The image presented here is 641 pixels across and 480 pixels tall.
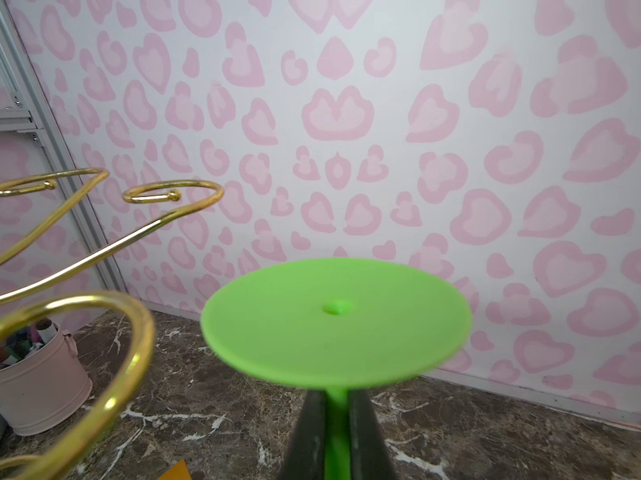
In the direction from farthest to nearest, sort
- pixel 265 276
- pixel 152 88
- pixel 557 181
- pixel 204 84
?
pixel 152 88, pixel 204 84, pixel 557 181, pixel 265 276

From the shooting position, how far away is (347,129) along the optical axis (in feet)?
1.203

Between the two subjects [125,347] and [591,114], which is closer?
[591,114]

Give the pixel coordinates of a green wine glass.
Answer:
(336,320)

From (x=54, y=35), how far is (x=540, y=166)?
0.769m

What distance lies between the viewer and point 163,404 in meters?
0.427

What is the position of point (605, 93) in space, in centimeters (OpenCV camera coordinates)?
(28.8, -13.9, 25.6)

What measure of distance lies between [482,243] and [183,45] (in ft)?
1.660

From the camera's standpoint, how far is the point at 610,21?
0.239 metres

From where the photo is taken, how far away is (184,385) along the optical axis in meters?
0.455

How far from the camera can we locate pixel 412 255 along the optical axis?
396 mm

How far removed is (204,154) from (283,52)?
0.207 meters

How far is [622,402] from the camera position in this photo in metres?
0.358

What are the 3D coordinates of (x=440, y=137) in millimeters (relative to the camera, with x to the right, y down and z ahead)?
(149, -120, 327)

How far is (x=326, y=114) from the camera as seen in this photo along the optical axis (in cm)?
37.0

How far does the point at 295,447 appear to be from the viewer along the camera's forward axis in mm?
62

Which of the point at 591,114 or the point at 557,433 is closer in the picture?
the point at 591,114

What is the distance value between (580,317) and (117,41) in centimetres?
78.4
